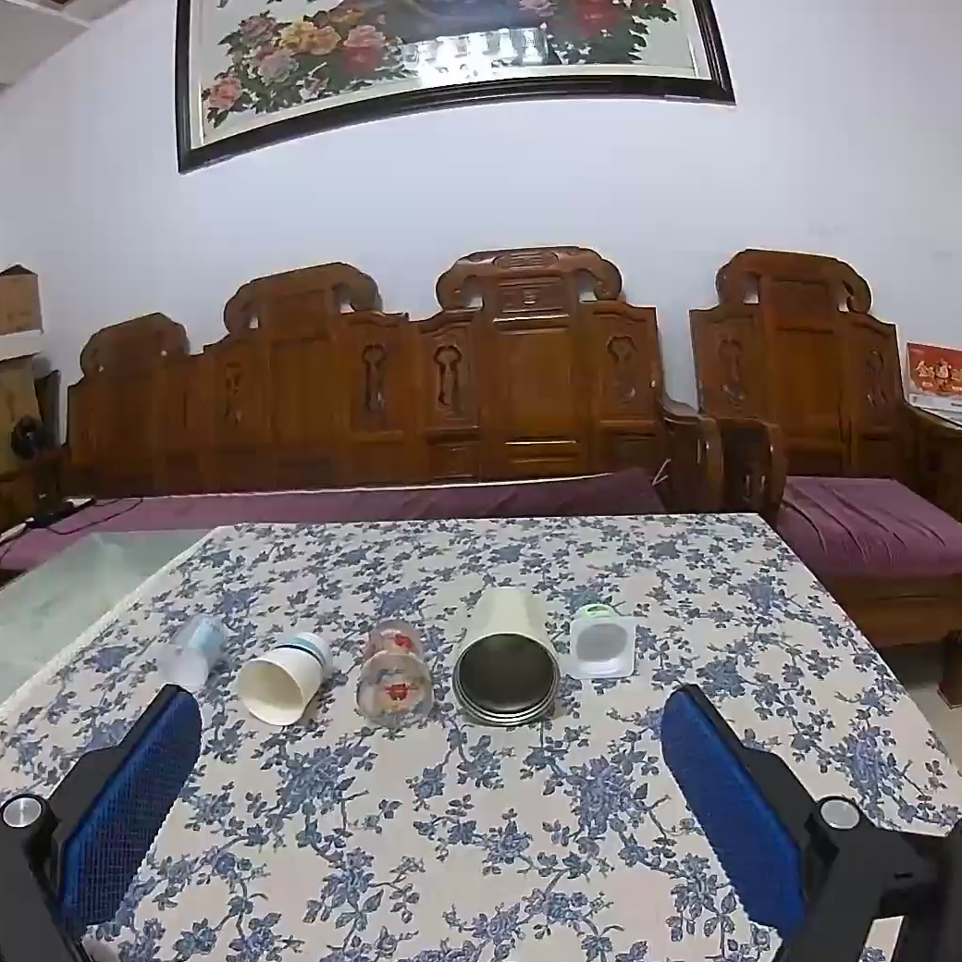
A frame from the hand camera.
Can you estimate how wide the white paper cup at (x=282, y=680) actually is?
About 0.061 m
